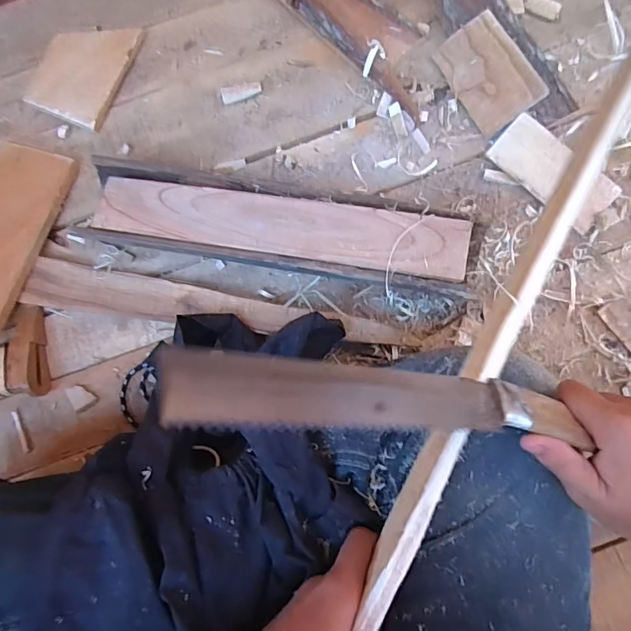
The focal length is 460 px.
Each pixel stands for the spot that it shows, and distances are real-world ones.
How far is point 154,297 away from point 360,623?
1.215ft

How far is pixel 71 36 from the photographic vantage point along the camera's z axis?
0.559m

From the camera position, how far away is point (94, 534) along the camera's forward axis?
0.993 ft

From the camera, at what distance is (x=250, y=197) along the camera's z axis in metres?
0.480

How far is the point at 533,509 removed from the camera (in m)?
0.292

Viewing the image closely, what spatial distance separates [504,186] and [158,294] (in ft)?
1.336

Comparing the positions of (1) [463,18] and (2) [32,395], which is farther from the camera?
(1) [463,18]

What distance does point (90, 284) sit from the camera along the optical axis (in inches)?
20.03

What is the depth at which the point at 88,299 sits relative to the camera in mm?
514

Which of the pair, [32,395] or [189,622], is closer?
[189,622]

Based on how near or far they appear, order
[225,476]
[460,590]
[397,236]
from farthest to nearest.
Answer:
[397,236] > [225,476] > [460,590]

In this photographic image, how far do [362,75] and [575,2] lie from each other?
0.905 feet

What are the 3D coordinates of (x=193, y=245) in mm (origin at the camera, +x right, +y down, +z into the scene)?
(-127, -73, 481)

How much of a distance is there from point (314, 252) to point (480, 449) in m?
0.247

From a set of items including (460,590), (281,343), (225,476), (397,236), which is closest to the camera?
(460,590)

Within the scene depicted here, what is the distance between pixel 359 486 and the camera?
12.27 inches

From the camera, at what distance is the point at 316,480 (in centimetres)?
31.0

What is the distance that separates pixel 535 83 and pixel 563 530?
443mm

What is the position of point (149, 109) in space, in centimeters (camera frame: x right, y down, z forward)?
(-20.2, -25.1, 56.2)

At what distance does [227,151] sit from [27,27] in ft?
1.019

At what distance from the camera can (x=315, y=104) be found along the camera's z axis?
0.555m

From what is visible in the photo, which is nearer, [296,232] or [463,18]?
[296,232]

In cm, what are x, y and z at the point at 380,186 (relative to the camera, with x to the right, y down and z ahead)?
(7.5, -14.9, 53.4)
